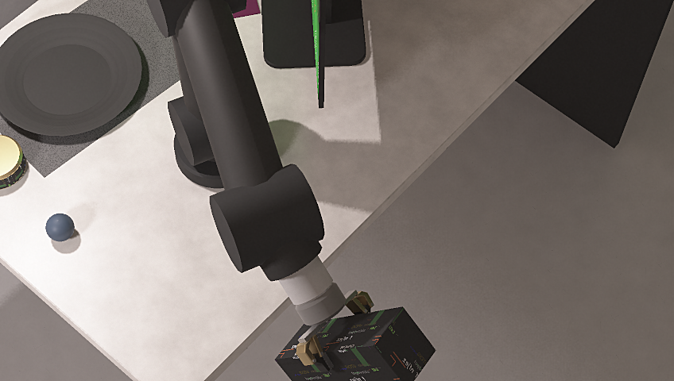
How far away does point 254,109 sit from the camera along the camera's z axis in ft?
5.31

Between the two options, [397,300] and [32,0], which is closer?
[32,0]

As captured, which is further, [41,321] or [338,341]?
[41,321]

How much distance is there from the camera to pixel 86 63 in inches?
81.87

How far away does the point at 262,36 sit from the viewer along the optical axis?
2110 millimetres

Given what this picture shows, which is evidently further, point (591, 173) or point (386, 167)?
point (591, 173)

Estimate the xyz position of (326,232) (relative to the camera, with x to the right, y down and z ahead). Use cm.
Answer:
(-1.6, 6.5, 193.0)

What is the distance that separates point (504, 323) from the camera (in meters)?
2.87

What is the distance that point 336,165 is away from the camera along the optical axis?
199.2 centimetres

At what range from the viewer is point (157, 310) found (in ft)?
6.10

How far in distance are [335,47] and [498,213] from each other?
103.7 cm

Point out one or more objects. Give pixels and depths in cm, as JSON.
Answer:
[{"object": "box", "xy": [364, 348], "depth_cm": 155.4}]

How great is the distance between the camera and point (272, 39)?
210.4 cm

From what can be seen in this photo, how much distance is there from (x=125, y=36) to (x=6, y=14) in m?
0.68

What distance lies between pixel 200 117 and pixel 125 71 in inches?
10.39

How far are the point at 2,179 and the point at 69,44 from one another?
0.940 ft

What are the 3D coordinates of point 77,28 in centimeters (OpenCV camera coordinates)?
(-43.1, -27.0, 210.4)

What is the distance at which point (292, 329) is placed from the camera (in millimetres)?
2851
